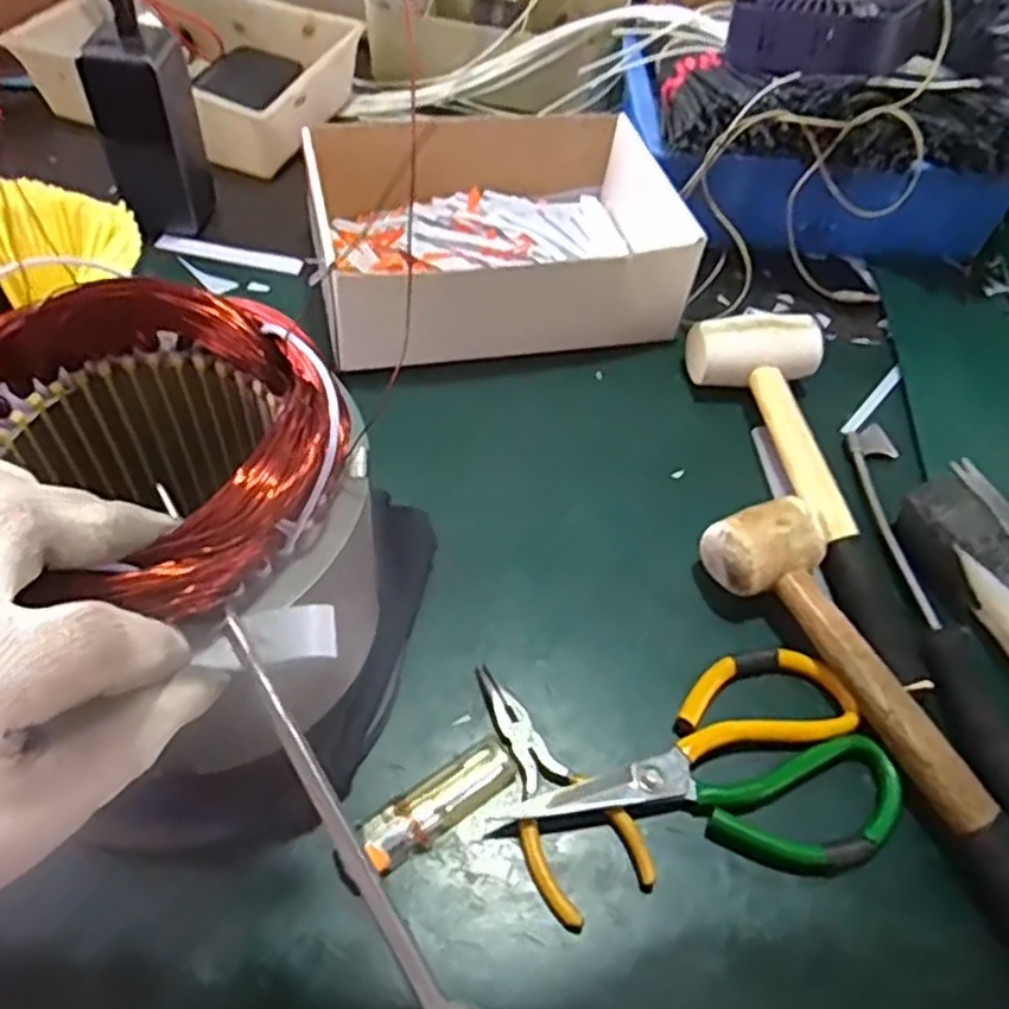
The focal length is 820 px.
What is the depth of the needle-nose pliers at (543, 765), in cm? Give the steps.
Edges: (481, 665), (577, 932)
Real span across the view ≈ 13.1 cm
Span in pixels = √((577 - 481)² + (932 - 665)²) = 284 px
Distance = focal length · real span / span in pixels = 820 · 13.1 / 284 = 37.8 cm
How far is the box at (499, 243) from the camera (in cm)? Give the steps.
Edges: (315, 250), (693, 215)
Real span across the view ≈ 26.9 cm
Span in pixels = √((693 - 315)² + (250 - 215)²) = 380 px
Distance = focal length · real span / span in pixels = 820 · 26.9 / 380 = 58.0 cm
